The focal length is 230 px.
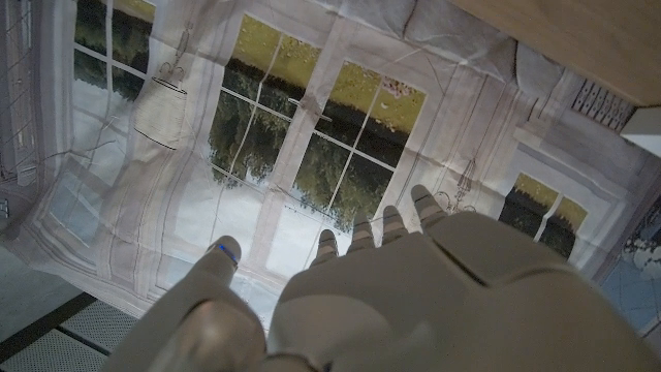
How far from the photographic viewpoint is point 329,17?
1.314 feet

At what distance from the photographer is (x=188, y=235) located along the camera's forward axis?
480mm

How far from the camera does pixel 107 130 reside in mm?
522

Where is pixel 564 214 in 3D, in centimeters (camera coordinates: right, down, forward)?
(42.5, 3.6, 40.9)

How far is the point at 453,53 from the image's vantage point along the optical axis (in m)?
0.385

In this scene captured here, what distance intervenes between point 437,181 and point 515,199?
14.5 cm

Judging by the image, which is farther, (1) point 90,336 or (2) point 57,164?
(1) point 90,336

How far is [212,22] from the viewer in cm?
42.7

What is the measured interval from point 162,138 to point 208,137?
0.113 metres

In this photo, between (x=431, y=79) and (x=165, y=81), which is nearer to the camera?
(x=431, y=79)

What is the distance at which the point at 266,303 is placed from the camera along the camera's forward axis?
51.6 centimetres

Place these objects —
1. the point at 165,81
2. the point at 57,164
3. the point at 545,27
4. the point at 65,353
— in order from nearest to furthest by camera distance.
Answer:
the point at 545,27
the point at 165,81
the point at 57,164
the point at 65,353

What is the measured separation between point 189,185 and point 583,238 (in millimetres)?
751

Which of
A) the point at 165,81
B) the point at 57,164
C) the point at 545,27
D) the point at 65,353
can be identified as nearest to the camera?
the point at 545,27

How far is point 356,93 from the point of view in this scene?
1.297 ft

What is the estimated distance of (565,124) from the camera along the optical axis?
390mm

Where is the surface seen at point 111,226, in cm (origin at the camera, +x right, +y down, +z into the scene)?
(-47.8, 7.0, 51.2)

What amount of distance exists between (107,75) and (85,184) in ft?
0.776

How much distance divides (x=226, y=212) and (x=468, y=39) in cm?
51.3

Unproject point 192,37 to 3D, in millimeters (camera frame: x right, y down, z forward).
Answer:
(-257, -275, 445)

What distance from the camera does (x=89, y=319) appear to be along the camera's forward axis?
1.134 m

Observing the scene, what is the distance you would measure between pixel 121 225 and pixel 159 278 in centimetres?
13.4

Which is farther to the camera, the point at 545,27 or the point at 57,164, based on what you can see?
the point at 57,164
